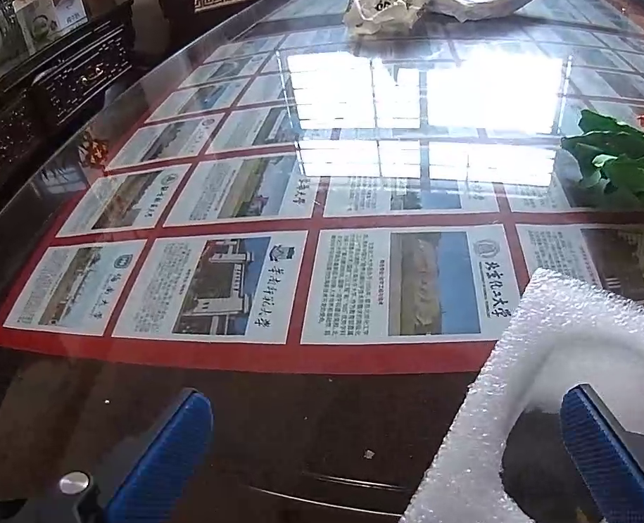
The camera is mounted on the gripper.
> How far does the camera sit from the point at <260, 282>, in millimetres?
About 213 mm.
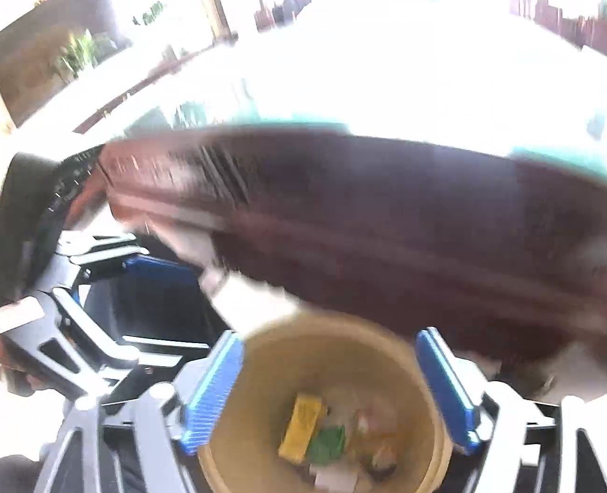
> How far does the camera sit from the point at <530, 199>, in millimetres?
About 137 mm.
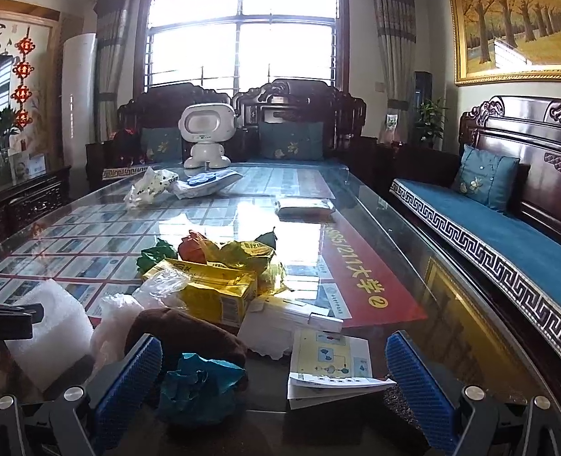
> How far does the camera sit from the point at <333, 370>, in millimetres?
About 203 mm.
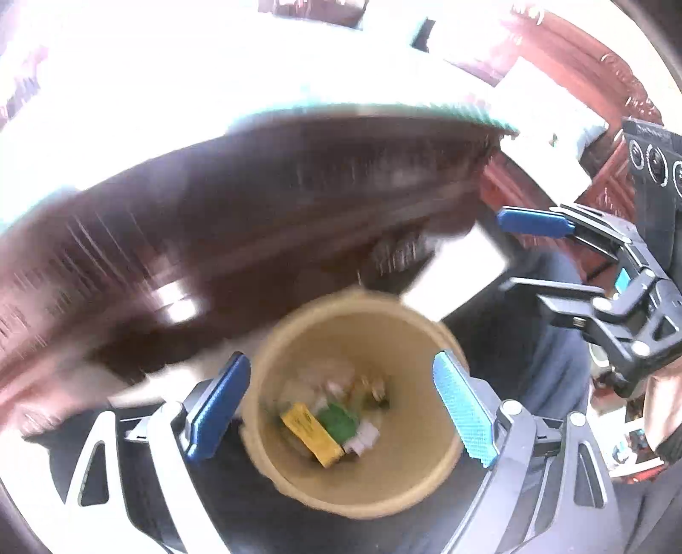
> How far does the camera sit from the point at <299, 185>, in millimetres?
About 188 mm.
